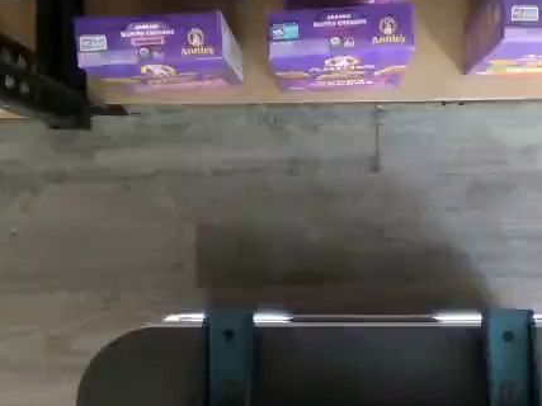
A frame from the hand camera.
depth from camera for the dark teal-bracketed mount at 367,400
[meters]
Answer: 0.662 m
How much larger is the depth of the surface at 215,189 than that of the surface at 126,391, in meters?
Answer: 0.334 m
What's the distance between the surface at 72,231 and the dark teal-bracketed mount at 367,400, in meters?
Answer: 0.516 m
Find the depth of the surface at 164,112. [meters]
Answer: 1.013 m
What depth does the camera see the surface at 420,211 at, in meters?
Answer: 0.983 m
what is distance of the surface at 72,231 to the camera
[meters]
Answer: 1.023 m
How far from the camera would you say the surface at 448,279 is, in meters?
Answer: 0.980 m
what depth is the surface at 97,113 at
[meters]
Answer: 1.006 m
